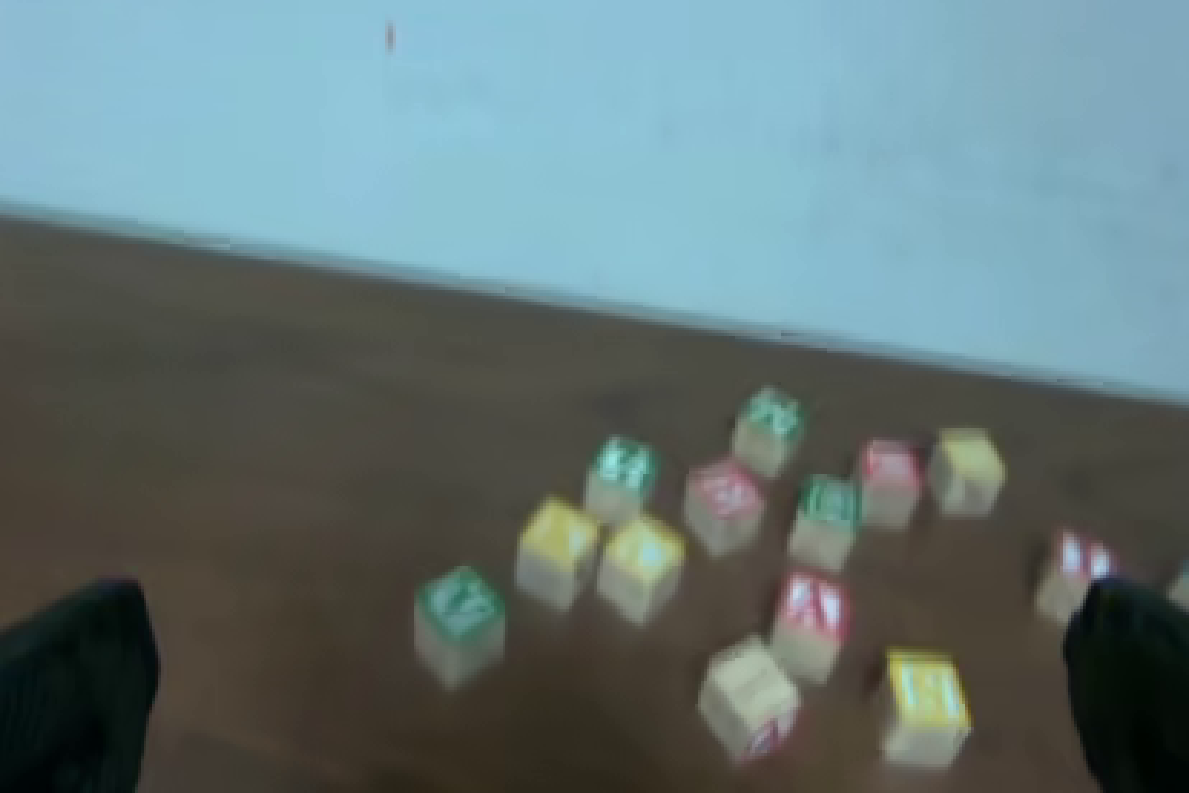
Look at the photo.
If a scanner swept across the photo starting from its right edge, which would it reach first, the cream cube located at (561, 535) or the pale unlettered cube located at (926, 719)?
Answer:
The pale unlettered cube
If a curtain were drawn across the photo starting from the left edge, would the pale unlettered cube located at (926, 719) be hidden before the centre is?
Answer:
No
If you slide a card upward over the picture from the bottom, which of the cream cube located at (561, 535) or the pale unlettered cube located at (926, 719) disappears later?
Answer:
The cream cube
